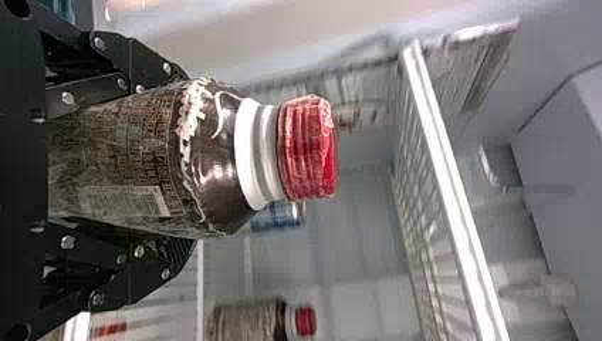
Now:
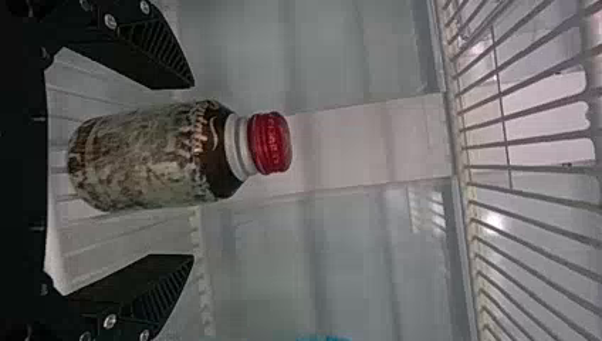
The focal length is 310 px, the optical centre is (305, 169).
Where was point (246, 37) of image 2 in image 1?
[289, 233]
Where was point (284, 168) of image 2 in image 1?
[313, 336]
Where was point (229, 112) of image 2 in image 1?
[286, 305]
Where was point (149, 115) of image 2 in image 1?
[249, 307]
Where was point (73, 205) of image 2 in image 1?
out of view
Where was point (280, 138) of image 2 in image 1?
[311, 321]
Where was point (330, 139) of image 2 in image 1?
[341, 304]
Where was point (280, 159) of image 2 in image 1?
[311, 332]
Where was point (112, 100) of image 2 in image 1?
[222, 287]
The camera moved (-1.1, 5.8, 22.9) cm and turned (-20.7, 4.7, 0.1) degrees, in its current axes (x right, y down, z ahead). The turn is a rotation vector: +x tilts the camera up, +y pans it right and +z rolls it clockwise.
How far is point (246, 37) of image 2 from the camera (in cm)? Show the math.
Match in image 1: (289, 233)
Lens distortion: small
With the camera's turn undone = (289, 233) rotated by (20.7, -4.7, -0.1) degrees = (263, 120)
Shift in y = 120 - 37 = 83 px
Pixels from centre = 120 - 169 = -49 px
Depth = (focal length * move down - pixels from centre * move ahead) / shift = (310 * 5.8 - (-49) * 22.9) / 83 = (1798 - (-1122.1)) / 83 = 2920.1 / 83 = 35.2 cm
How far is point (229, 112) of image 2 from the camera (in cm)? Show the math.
Match in image 1: (286, 305)
Lens distortion: small
With the camera's turn undone = (286, 305) rotated by (20.7, -4.7, -0.1) degrees = (263, 186)
Shift in y = 186 - 112 = 74 px
Pixels from centre = 186 - 169 = 17 px
Depth = (focal length * move down - pixels from centre * move ahead) / shift = (310 * 5.8 - 17 * 22.9) / 74 = (1798 - 389.3) / 74 = 1408.7 / 74 = 19.0 cm
